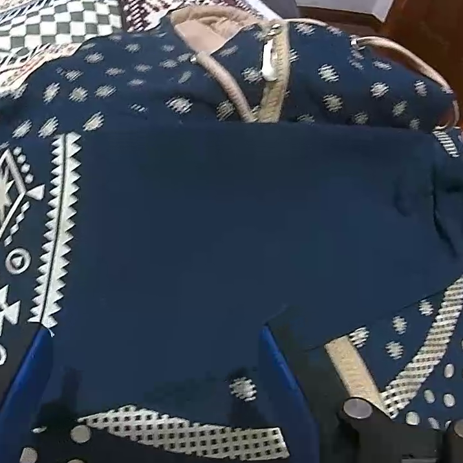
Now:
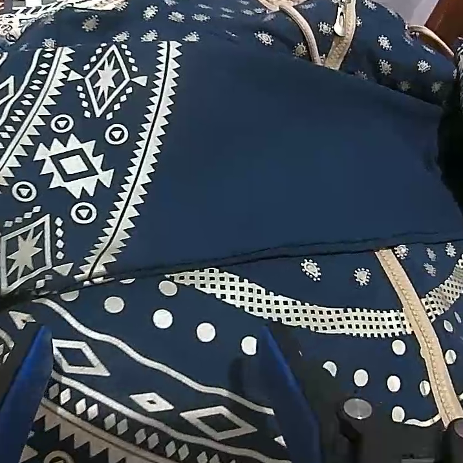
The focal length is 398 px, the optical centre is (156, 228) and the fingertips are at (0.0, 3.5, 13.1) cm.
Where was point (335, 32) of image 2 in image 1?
[264, 76]
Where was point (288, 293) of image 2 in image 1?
[215, 421]
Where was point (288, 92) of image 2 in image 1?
[213, 165]
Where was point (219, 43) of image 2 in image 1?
[125, 123]
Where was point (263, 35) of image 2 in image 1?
[178, 101]
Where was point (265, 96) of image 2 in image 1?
[184, 179]
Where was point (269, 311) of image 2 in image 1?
[193, 445]
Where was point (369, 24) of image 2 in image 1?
[307, 54]
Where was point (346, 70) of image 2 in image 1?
[286, 119]
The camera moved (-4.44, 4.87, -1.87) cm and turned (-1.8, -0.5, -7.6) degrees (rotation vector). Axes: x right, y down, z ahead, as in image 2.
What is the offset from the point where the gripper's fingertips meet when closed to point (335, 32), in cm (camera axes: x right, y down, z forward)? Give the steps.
Match in image 1: (264, 76)
Lens distortion: too large to triangulate
Depth ≈ 22.5 cm
Right of the camera ≈ 12.1 cm
Down from the camera ≈ -13.3 cm
From the fingertips = (right, down, depth) − fingertips = (12.1, -13.3, 22.5) − (0.0, 3.5, 13.1) = (12.1, -16.8, 9.4) cm
Between the fingers? no
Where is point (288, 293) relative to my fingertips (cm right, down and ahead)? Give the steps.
Match in image 1: (215, 421)
Lens distortion: too large to triangulate
Depth ≈ 17.2 cm
Right of the camera ≈ 6.0 cm
Down from the camera ≈ 2.9 cm
From the fingertips = (right, down, depth) − fingertips = (6.0, 2.9, 17.2) − (0.0, 3.5, 13.1) = (6.0, -0.6, 4.1) cm
Between the fingers? no
